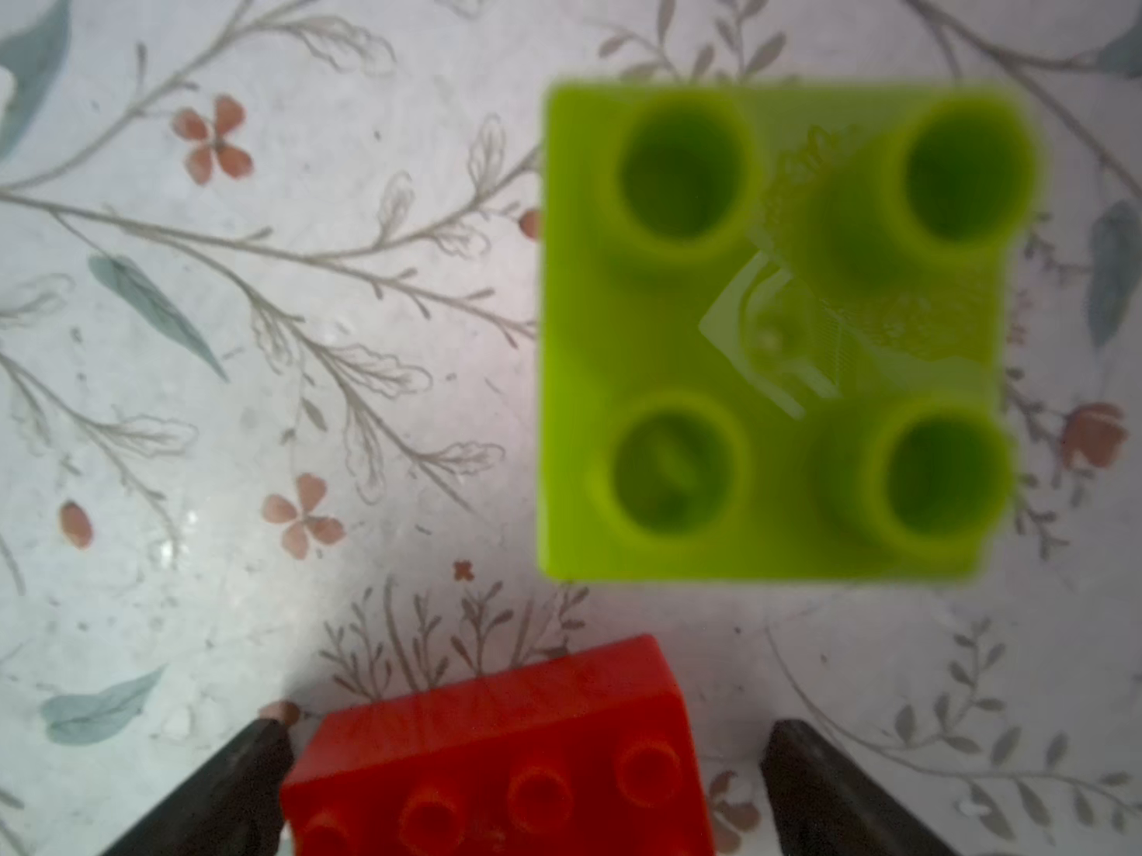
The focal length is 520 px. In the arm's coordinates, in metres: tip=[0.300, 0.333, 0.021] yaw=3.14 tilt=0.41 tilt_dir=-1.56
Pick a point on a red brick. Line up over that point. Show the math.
Red brick: at (499, 798)
Going straight down, the gripper lands at: (531, 752)
Error right in the picture ≈ -0.005 m
Error up in the picture ≈ 0.003 m
Picture right, in the arm's axes = (cos(yaw), sin(yaw)) = (cos(3.14), sin(3.14)) = (-1.000, 0.002)
Picture up, in the arm's axes = (-sin(yaw), cos(yaw)) = (-0.002, -1.000)
Move = error right * picture right + error up * picture up = -0.005 * (-1.000, 0.002) + 0.003 * (-0.002, -1.000) = (0.005, -0.003) m
New position = tip + move = (0.300, 0.333) + (0.005, -0.003) = (0.305, 0.330) m
Length of the move = sqrt(0.005^2 + (-0.003)^2) = 0.006 m
Lined up to begin with (within 0.02 m)? 0.006 < 0.02, so yes
